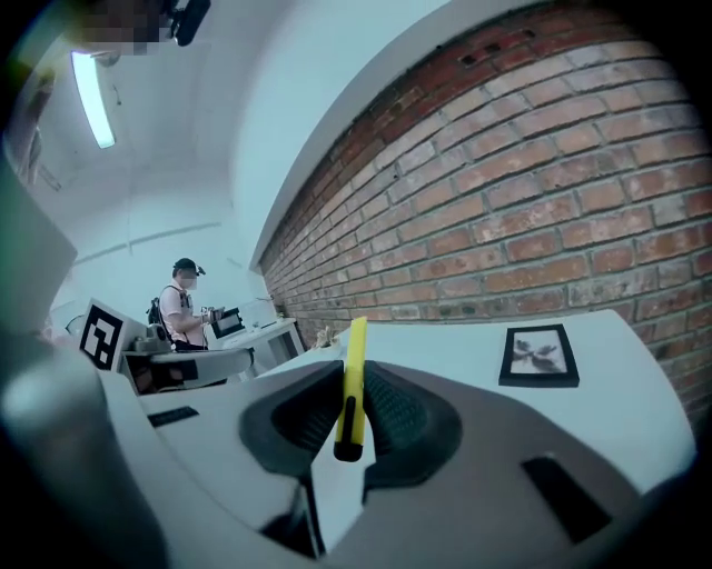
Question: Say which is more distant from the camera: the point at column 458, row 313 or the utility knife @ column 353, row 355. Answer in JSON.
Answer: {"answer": "point at column 458, row 313"}

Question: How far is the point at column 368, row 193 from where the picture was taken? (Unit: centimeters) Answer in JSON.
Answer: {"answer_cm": 50.3}

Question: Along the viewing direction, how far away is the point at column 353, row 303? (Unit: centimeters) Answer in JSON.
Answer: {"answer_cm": 70.7}

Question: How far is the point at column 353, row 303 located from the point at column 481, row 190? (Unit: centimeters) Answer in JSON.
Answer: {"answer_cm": 58.7}

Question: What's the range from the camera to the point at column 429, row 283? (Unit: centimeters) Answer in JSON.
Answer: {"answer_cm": 43.6}

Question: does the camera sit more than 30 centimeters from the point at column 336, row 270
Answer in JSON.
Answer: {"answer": true}

